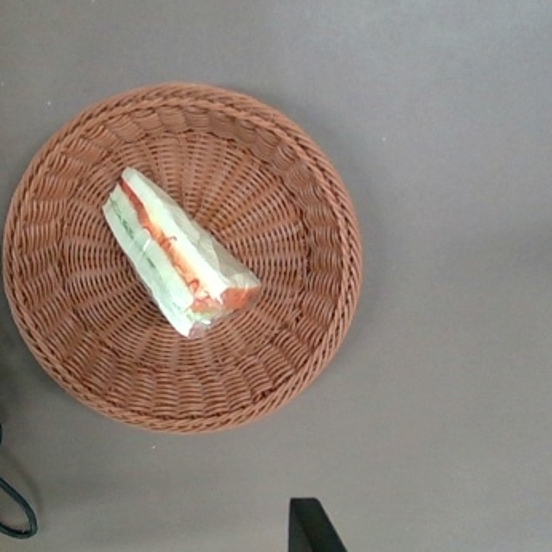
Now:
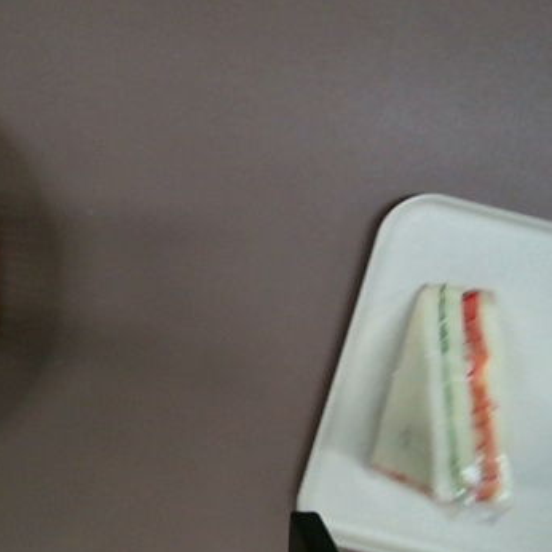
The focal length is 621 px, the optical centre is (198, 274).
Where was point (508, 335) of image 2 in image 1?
out of view
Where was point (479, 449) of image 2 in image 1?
out of view
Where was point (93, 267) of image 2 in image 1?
[400, 180]
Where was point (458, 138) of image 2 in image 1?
out of view
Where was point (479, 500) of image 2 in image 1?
out of view
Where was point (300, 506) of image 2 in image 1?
out of view
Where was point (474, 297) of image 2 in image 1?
out of view
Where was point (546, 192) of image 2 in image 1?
out of view
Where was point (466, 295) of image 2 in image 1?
out of view
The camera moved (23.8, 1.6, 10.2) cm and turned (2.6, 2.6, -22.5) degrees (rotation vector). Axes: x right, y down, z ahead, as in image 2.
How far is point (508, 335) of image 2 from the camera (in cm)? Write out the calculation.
In image 1: out of view, so can't triangulate
Estimated depth: about 42.6 cm
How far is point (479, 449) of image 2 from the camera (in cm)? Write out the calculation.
In image 1: out of view, so can't triangulate
Estimated depth: about 34.4 cm
